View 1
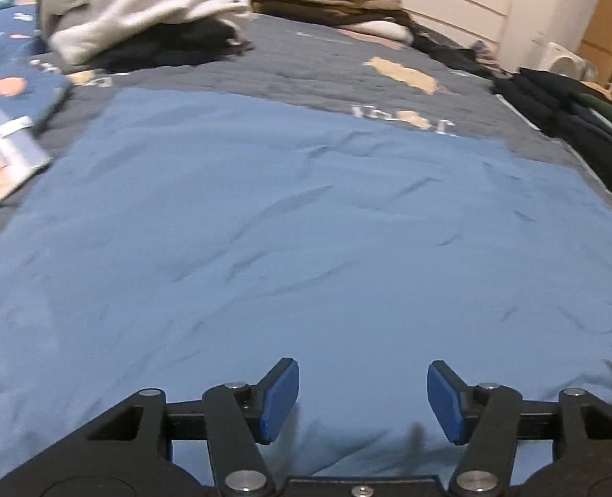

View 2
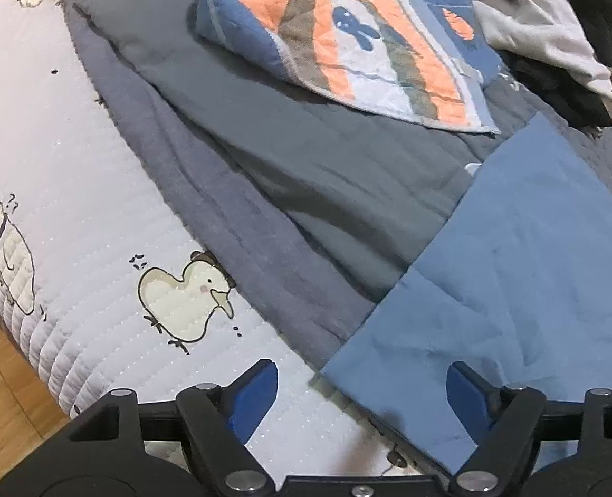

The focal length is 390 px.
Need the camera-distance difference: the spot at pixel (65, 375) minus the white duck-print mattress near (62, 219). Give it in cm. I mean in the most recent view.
-2.5 cm.
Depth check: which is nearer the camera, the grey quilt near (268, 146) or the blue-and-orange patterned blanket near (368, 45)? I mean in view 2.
The grey quilt.
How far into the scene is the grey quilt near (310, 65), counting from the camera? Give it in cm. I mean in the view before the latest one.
76.5 cm.
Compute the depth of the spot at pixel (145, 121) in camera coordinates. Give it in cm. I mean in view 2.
23.3 cm.
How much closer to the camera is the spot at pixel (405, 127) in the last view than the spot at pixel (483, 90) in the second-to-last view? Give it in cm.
80.6 cm.
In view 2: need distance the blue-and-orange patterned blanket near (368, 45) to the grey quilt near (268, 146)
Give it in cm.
17.0 cm.
